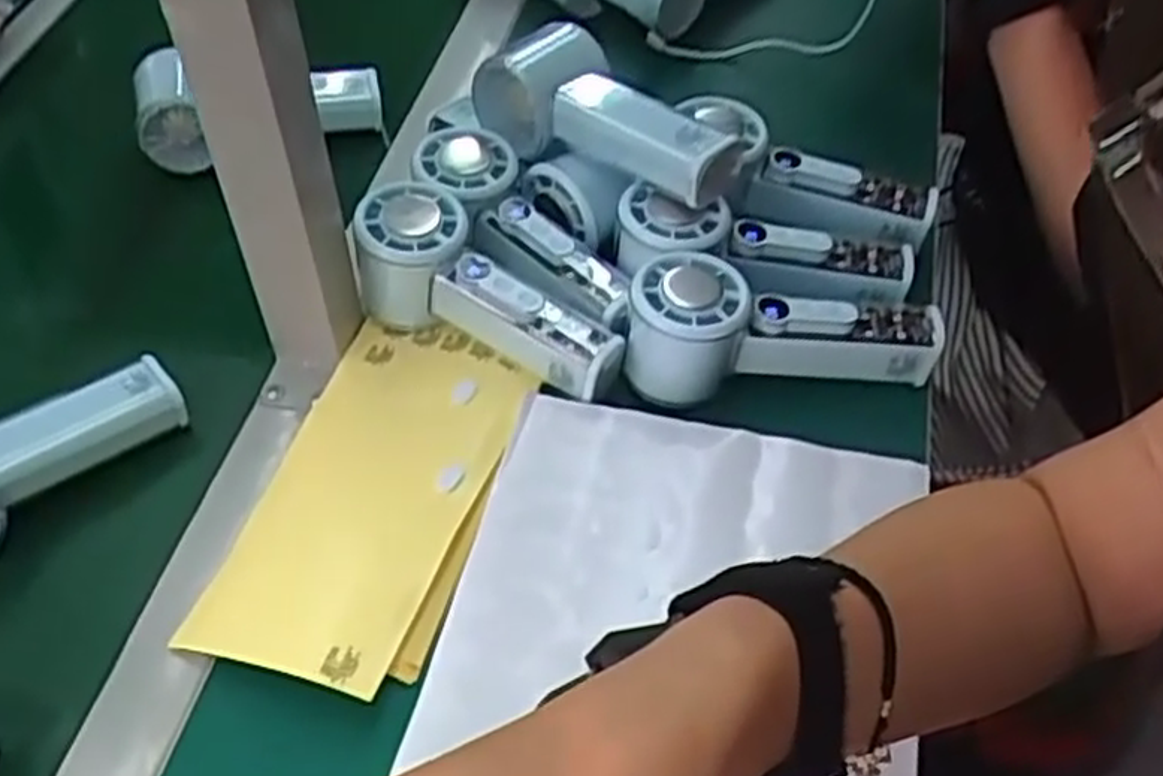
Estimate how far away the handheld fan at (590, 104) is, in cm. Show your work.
Endpoints: (496, 54), (709, 203)
Actual span ~ 14.1 cm
Span in pixels = sqrt((709 - 496)**2 + (203 - 54)**2) = 260 px
Focal length ~ 1070 px
Distance = focal length * actual span / span in pixels = 1070 * 14.1 / 260 = 58.0 cm
